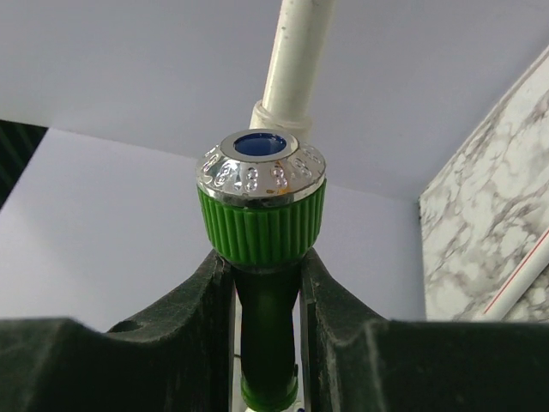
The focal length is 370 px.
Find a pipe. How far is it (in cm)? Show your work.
Position in the image: (279, 111)
Edges: (270, 60), (316, 70)
Size in pixels = √((316 − 270)² + (70 − 60)²) = 47 px
Actual size ≈ 2.3 cm
Distance = focal length × actual size / size in pixels = 370 × 2.3 / 47 = 18.1 cm
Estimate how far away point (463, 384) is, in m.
0.030
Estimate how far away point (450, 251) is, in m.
0.712
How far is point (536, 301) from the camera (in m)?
0.480
